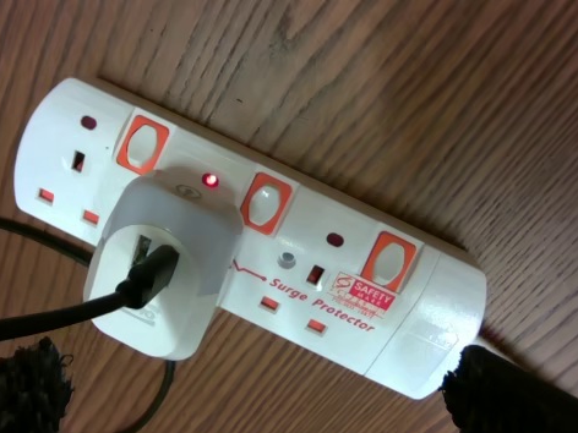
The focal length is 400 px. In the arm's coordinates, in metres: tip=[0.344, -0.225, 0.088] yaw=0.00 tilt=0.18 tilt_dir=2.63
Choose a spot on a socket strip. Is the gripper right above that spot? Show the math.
Socket strip: pixel (347, 281)
Spot straight below the gripper: (292, 251)
Error right in the picture ~ 0.022 m
Error up in the picture ~ -0.011 m
Picture right, in the arm's axes = (cos(yaw), sin(yaw)) = (cos(0.00), sin(0.00)) = (1.000, 0.000)
Picture up, in the arm's axes = (-sin(yaw), cos(yaw)) = (0.000, 1.000)
Move = error right * picture right + error up * picture up = 0.022 * (1.000, 0.000) + (-0.011) * (0.000, 1.000) = (0.022, -0.011) m
New position = tip + move = (0.344, -0.225) + (0.022, -0.011) = (0.366, -0.236) m
Length of the move = sqrt(0.022**2 + (-0.011)**2) = 0.025 m
Lined up (within 0.02 m)? 0.025 >= 0.02, so no
